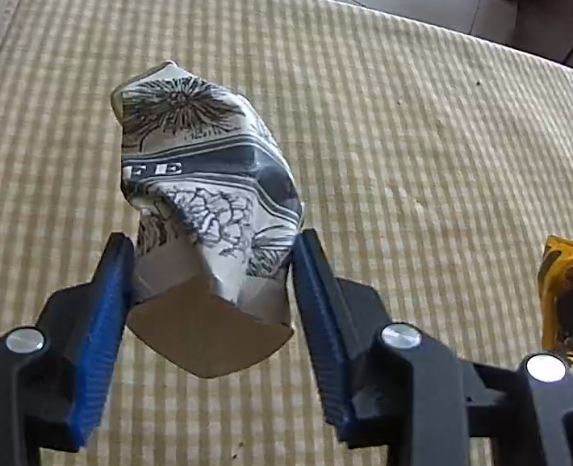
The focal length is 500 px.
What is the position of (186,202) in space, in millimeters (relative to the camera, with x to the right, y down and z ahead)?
(-24, -7, 117)

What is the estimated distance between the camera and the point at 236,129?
0.14m

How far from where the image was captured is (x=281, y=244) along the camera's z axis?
12.2 cm

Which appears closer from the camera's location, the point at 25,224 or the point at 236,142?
the point at 236,142

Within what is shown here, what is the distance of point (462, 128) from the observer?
0.36m

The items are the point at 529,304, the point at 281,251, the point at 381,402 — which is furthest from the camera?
the point at 529,304

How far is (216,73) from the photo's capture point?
31.5cm

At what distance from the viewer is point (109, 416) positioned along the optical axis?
0.21 m

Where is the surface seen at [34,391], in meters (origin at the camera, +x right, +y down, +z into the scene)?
(-0.040, 0.029, 0.073)

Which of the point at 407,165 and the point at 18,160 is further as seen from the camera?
the point at 407,165

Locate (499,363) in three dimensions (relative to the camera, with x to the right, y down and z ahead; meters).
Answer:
(0.132, 0.085, 0.282)

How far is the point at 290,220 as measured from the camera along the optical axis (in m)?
0.13

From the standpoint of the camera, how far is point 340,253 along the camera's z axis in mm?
284

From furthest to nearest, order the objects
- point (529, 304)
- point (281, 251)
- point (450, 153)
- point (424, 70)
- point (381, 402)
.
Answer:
point (424, 70), point (450, 153), point (529, 304), point (281, 251), point (381, 402)

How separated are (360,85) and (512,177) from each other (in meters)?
0.14

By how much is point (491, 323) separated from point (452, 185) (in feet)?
0.33

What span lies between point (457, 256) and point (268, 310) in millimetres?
221

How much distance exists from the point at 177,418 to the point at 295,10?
30.4cm

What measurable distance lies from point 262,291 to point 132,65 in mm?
236

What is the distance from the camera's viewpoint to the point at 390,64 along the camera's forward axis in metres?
0.37

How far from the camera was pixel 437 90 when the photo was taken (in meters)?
0.37

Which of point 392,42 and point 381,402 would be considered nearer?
point 381,402
